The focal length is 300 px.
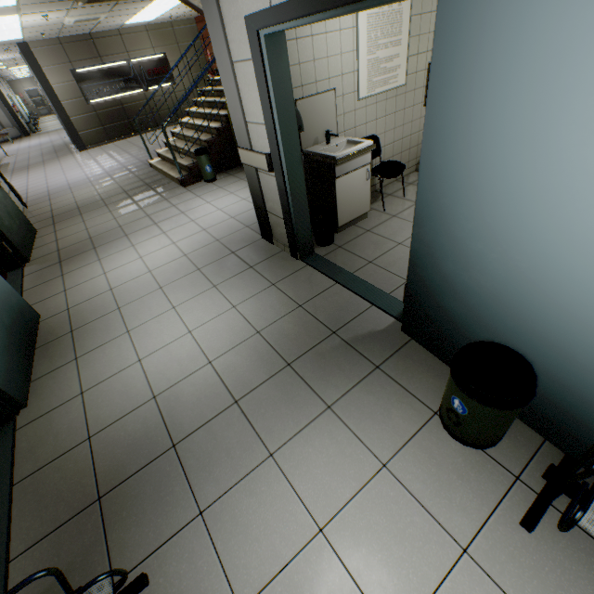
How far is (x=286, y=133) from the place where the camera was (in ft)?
8.89

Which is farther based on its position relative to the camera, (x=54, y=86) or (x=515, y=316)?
(x=54, y=86)

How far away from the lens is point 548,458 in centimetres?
169

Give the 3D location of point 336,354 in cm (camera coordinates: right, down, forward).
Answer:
(33, 47, 246)

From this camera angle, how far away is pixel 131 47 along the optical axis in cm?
1120

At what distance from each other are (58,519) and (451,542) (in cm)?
228

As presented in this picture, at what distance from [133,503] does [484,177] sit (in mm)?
2663

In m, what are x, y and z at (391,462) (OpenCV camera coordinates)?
(0.57, 1.00, 1.79)

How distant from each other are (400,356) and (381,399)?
41cm

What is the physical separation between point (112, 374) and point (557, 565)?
3180 mm

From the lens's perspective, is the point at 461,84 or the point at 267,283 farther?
the point at 267,283

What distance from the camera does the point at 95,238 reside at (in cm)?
504

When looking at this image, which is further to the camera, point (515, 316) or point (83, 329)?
point (83, 329)

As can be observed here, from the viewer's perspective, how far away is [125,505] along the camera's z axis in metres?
1.84

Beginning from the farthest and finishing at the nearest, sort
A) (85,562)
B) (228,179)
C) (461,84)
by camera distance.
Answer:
(228,179) → (85,562) → (461,84)

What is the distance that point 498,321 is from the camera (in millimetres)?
1646

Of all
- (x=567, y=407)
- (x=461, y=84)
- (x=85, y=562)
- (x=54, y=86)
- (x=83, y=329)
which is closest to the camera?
(x=461, y=84)

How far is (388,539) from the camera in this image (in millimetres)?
1528

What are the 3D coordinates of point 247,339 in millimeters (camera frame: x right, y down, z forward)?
(-458, 390, 2740)

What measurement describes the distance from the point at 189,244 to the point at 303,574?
3918mm

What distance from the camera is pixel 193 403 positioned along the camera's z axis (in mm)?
2312

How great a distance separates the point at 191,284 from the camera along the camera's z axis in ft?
11.7

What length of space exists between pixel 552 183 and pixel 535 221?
0.17 m
